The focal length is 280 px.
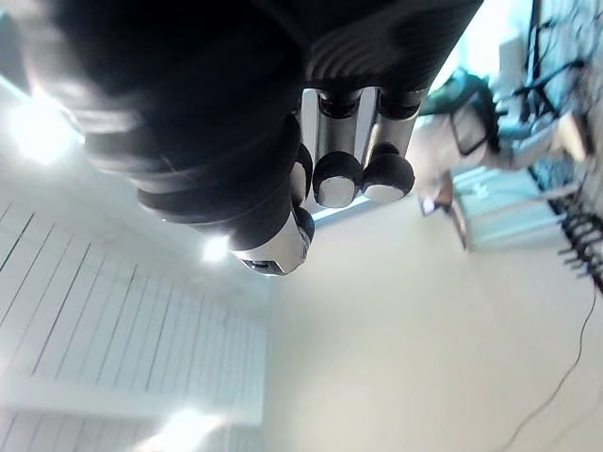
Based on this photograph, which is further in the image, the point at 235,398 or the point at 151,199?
the point at 235,398

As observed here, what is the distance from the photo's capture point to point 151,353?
1.79 m

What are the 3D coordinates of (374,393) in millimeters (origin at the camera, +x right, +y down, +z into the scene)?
(549, 1062, 1936)

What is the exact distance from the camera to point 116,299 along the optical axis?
1699mm

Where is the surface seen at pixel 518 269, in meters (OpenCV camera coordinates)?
(1.461, 0.222, 1.860)

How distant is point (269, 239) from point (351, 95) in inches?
2.42

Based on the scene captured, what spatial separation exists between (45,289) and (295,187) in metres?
1.81

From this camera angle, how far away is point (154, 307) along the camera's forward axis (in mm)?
1879

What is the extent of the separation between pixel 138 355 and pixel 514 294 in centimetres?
235.0

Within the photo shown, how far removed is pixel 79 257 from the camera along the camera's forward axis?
5.182 ft

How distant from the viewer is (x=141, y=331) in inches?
69.99

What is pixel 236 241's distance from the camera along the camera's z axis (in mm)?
95

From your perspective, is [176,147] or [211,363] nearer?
[176,147]

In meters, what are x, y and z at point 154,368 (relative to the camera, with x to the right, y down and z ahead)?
(-0.854, 0.825, 1.782)

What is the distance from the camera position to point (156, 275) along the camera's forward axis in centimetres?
193.8

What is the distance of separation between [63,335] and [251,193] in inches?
73.04

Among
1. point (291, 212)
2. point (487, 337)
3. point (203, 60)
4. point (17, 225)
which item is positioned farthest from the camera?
point (487, 337)

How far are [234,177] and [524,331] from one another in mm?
2198

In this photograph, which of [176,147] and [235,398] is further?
[235,398]

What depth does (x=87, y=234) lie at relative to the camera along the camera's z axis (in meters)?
1.63

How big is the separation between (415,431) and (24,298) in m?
2.21

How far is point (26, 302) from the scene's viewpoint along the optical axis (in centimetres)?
134.8

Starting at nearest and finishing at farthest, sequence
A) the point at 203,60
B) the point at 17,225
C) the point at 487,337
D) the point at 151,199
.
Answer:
the point at 203,60
the point at 151,199
the point at 17,225
the point at 487,337
